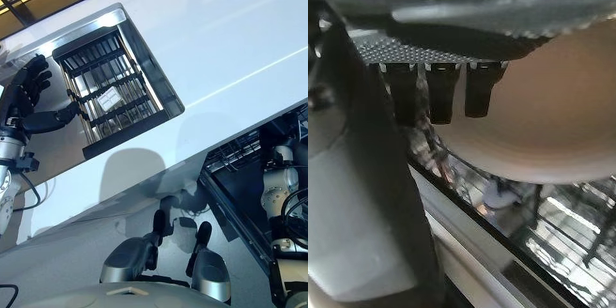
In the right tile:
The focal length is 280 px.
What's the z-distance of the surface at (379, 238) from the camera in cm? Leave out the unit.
6.8
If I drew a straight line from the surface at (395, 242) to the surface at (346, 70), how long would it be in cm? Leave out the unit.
4.4
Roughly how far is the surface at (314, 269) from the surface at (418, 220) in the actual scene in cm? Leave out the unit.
3.1
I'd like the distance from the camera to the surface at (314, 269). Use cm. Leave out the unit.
6.9
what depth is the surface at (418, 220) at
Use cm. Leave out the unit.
7.7
